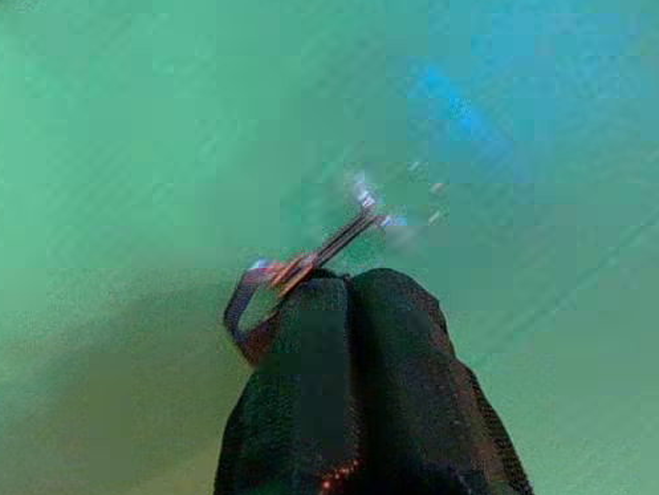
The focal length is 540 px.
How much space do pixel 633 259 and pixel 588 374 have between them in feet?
0.09

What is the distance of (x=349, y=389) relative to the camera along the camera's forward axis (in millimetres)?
67

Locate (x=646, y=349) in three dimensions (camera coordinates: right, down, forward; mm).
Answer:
(71, 23, 124)

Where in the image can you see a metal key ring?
(251, 301)

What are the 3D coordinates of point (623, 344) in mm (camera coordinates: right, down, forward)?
(66, 22, 124)

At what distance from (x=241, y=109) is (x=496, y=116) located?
0.179 ft

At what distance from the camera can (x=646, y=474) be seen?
5.08 inches

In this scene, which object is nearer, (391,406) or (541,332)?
(391,406)

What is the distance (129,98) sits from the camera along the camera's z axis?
4.59 inches

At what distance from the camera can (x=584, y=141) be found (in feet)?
0.38

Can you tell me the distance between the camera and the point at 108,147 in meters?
0.12

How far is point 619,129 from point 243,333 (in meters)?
0.09

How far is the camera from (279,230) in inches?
4.63

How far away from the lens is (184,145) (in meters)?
0.12

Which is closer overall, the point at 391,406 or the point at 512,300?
the point at 391,406

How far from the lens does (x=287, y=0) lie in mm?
114

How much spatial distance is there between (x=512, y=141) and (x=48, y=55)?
0.10 metres
